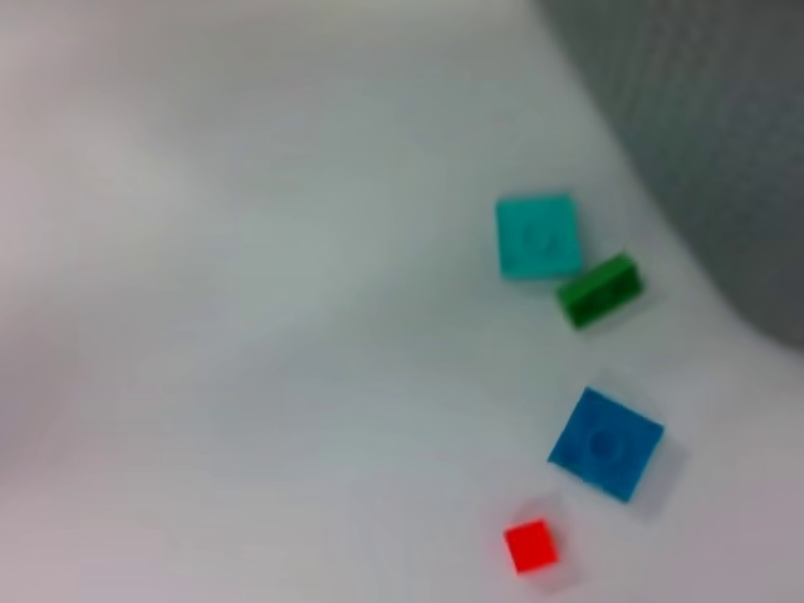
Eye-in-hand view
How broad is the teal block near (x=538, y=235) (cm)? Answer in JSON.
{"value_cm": 3.2}
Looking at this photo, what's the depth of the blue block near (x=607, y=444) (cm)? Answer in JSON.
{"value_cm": 28.1}
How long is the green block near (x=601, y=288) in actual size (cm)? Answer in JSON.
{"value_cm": 3.2}
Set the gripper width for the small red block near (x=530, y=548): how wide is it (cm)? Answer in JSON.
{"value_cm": 1.7}
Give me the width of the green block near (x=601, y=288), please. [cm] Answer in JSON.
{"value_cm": 1.8}
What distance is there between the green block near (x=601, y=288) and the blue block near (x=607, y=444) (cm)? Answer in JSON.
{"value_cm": 6.0}
